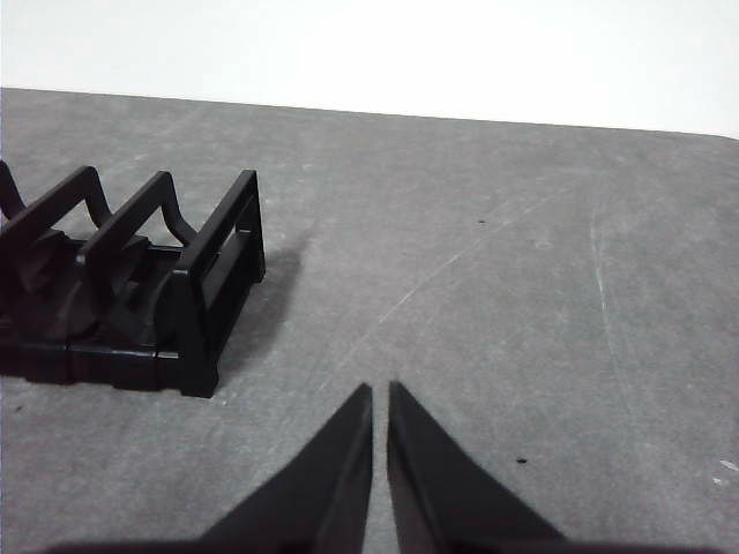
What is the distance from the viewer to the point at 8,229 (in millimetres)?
255

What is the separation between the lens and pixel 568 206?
487mm

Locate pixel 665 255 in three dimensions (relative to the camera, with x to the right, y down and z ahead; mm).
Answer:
(229, -16, 418)

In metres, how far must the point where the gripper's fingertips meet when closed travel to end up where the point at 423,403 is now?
0.161

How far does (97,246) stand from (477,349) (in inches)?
8.40

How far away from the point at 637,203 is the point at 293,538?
0.510 m

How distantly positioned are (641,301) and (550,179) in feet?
0.690

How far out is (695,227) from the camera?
46.1 centimetres

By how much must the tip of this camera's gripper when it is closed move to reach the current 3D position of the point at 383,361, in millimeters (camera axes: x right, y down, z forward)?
(2, 21, 180)

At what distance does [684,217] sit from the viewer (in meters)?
0.476

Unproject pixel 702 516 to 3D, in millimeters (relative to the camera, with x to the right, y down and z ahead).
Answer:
(143, 107, 230)

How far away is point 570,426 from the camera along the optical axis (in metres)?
0.270

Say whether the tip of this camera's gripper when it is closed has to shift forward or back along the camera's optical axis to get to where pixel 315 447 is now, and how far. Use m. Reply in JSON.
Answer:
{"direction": "back", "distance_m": 0.033}

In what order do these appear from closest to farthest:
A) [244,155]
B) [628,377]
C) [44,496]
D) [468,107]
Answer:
[44,496] < [628,377] < [244,155] < [468,107]

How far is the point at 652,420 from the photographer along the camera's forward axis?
27.5cm

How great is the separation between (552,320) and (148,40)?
614 millimetres

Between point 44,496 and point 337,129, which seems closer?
point 44,496

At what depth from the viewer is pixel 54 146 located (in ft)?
1.784

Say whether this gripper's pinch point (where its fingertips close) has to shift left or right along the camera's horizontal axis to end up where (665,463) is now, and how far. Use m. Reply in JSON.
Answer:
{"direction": "right", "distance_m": 0.138}

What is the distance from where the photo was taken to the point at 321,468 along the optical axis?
0.083 meters

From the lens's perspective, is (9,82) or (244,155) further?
(9,82)

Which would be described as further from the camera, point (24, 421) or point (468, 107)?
point (468, 107)

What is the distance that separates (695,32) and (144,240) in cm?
64.4

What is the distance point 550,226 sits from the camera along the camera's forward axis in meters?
0.452

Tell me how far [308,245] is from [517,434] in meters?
0.217

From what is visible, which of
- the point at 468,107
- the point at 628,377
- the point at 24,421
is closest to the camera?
the point at 24,421

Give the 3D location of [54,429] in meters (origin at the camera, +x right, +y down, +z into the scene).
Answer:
(-0.156, 0.075, 0.252)
